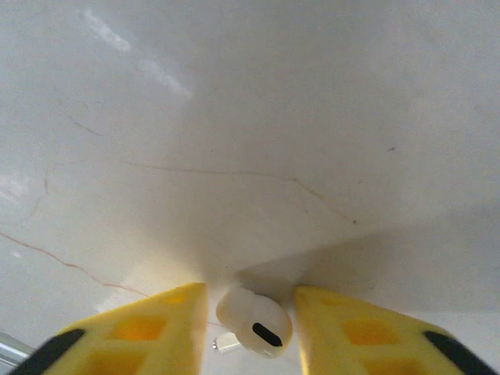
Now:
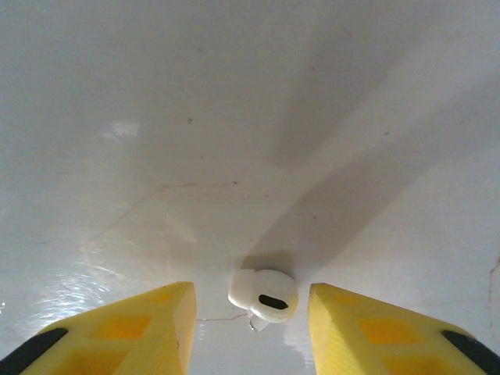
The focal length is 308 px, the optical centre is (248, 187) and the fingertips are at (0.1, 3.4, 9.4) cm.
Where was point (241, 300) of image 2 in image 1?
[234, 323]
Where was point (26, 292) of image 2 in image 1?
out of view
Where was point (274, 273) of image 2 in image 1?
[273, 303]
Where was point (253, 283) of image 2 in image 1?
[251, 308]
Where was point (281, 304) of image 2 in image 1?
[276, 340]
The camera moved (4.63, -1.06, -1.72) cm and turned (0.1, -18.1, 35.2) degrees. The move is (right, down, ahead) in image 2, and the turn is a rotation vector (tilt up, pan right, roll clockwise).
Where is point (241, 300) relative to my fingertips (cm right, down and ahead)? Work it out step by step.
In image 1: (234, 323)
Lens distortion: small
Without the rotation = (234, 323) rotated by (-0.1, 18.1, -35.2) degrees = (417, 286)
Parallax in x = 417 - 241 = 176 px
Pixels from centre = 417 - 248 = 169 px
Depth = (focal length * move right - pixels from centre * move ahead) / parallax = (308 * 4.63 - 169 * (-1.72)) / 176 = (1426.04 - (-290.68)) / 176 = 1716.72 / 176 = 9.8 cm
Right of the camera = (x - centre x) * depth / focal length = (241 - 248) * 9.8 / 308 = -0.2 cm
Down from the camera = (y - centre y) * depth / focal length = (300 - 187) * 9.8 / 308 = 3.6 cm
From the fingertips = (right, down, depth) - fingertips = (-0.2, 3.6, 9.8) - (0.1, 3.4, 9.4) = (-0.3, 0.2, 0.4) cm
Would the fingertips close on that exact spot? yes
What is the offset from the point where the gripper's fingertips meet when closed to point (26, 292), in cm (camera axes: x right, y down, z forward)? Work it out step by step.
In image 1: out of view, so can't triangulate
Depth ≈ 11.1 cm
Right of the camera = (x - centre x) * depth / focal length = (26 - 248) * 11.1 / 308 = -8.0 cm
Down from the camera = (y - centre y) * depth / focal length = (292 - 187) * 11.1 / 308 = 3.8 cm
From the fingertips = (right, down, depth) - fingertips = (-8.0, 3.8, 11.1) - (0.1, 3.4, 9.4) = (-8.1, 0.4, 1.7) cm
Would the fingertips close on that exact spot? no
